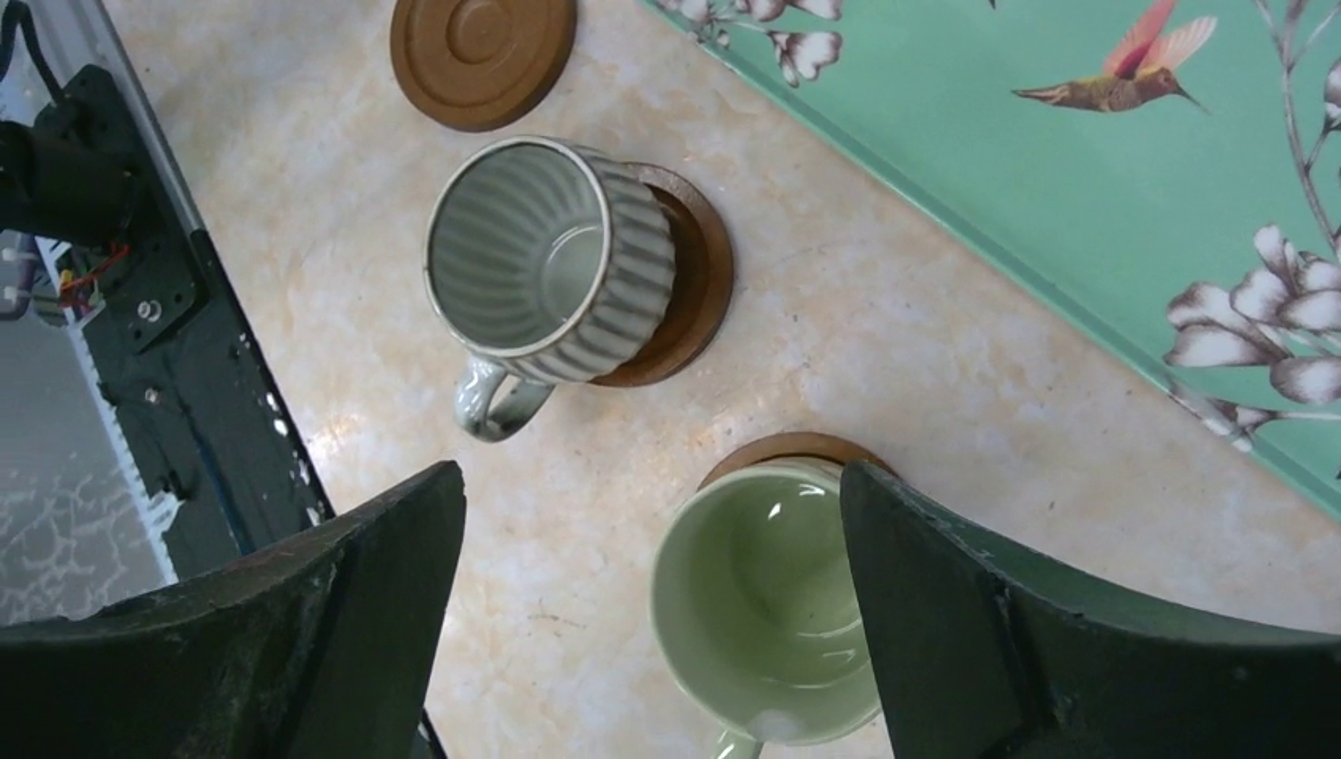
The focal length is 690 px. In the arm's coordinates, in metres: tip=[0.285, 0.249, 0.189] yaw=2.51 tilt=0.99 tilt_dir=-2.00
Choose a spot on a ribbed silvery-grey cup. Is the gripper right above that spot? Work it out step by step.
Ribbed silvery-grey cup: pixel (551, 252)
Going straight down, the gripper lands at: (727, 468)
Offset right in the image ≈ -0.103 m
Offset up in the image ≈ 0.102 m
Image right, in the arm's axes = (cos(yaw), sin(yaw)) = (cos(2.51), sin(2.51)) = (-0.807, 0.590)
Image up, in the arm's axes = (-sin(yaw), cos(yaw)) = (-0.590, -0.807)
Move = offset right · image right + offset up · image up = -0.103 · (-0.807, 0.590) + 0.102 · (-0.590, -0.807) = (0.023, -0.143) m
Goal = tip + move = (0.285, 0.249) + (0.023, -0.143) = (0.308, 0.106) m
Distance to move = √(0.023² + (-0.143)²) = 0.145 m
Lined up (within 0.02 m)? 0.145 ≥ 0.02, so no
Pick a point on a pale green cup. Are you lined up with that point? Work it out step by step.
Pale green cup: pixel (756, 617)
Going straight down, the gripper lands at: (727, 468)
Offset right in the image ≈ -0.004 m
Offset up in the image ≈ -0.066 m
Image right, in the arm's axes = (cos(yaw), sin(yaw)) = (cos(2.51), sin(2.51)) = (-0.807, 0.590)
Image up, in the arm's axes = (-sin(yaw), cos(yaw)) = (-0.590, -0.807)
Move = offset right · image right + offset up · image up = -0.004 · (-0.807, 0.590) + (-0.066) · (-0.590, -0.807) = (0.042, 0.051) m
Goal = tip + move = (0.285, 0.249) + (0.042, 0.051) = (0.327, 0.300) m
Distance to move = √(0.042² + 0.051²) = 0.066 m
Lined up (within 0.02 m)? 0.066 ≥ 0.02, so no
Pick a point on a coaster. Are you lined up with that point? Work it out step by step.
Coaster: pixel (481, 51)
Going straight down, the gripper lands at: (727, 468)
Offset right in the image ≈ -0.150 m
Offset up in the image ≈ 0.219 m
Image right, in the arm's axes = (cos(yaw), sin(yaw)) = (cos(2.51), sin(2.51)) = (-0.807, 0.590)
Image up, in the arm's axes = (-sin(yaw), cos(yaw)) = (-0.590, -0.807)
Move = offset right · image right + offset up · image up = -0.150 · (-0.807, 0.590) + 0.219 · (-0.590, -0.807) = (-0.008, -0.265) m
Goal = tip + move = (0.285, 0.249) + (-0.008, -0.265) = (0.277, -0.016) m
Distance to move = √((-0.008)² + (-0.265)²) = 0.265 m
Lined up (within 0.02 m)? 0.265 ≥ 0.02, so no
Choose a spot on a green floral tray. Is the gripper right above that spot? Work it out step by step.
Green floral tray: pixel (1106, 133)
Going straight down, the gripper lands at: (727, 468)
Offset right in the image ≈ 0.140 m
Offset up in the image ≈ 0.134 m
Image right, in the arm's axes = (cos(yaw), sin(yaw)) = (cos(2.51), sin(2.51)) = (-0.807, 0.590)
Image up, in the arm's axes = (-sin(yaw), cos(yaw)) = (-0.590, -0.807)
Move = offset right · image right + offset up · image up = 0.140 · (-0.807, 0.590) + 0.134 · (-0.590, -0.807) = (-0.192, -0.026) m
Goal = tip + move = (0.285, 0.249) + (-0.192, -0.026) = (0.093, 0.223) m
Distance to move = √((-0.192)² + (-0.026)²) = 0.194 m
Lined up (within 0.02 m)? 0.194 ≥ 0.02, so no
